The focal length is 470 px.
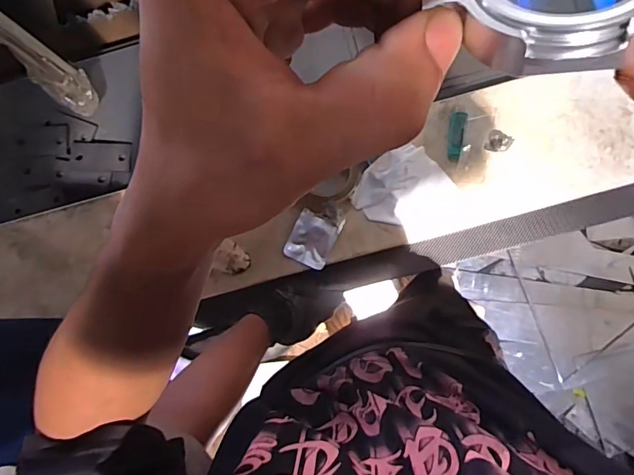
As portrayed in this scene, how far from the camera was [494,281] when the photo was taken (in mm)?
1570

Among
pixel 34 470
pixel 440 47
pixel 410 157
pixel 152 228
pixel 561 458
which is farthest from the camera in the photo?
pixel 410 157

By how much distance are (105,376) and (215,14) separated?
0.684 feet

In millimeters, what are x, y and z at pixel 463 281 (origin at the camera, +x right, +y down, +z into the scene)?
(487, 148, 1571)

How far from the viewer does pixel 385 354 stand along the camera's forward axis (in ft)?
1.72

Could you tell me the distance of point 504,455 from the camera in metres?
0.31

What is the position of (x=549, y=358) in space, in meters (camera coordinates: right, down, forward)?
(0.760, 0.398, 1.543)

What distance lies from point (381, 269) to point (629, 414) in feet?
4.82

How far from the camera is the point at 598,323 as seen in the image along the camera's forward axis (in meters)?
1.52

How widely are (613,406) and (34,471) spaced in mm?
1986

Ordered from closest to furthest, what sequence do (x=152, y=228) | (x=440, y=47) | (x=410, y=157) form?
(x=440, y=47)
(x=152, y=228)
(x=410, y=157)

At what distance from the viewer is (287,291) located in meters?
0.76

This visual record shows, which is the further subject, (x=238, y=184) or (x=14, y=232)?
(x=14, y=232)

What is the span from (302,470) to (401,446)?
0.255 ft

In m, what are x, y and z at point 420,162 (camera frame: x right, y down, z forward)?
(0.165, -0.119, 0.751)

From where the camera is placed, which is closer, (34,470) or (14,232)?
(34,470)

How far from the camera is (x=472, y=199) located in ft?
2.46

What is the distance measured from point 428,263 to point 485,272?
2.849ft

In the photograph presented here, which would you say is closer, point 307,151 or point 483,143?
point 307,151

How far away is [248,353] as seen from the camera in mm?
646

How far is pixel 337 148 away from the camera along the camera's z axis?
0.382 feet

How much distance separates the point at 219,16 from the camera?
0.12 metres

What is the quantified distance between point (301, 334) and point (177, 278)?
613 millimetres
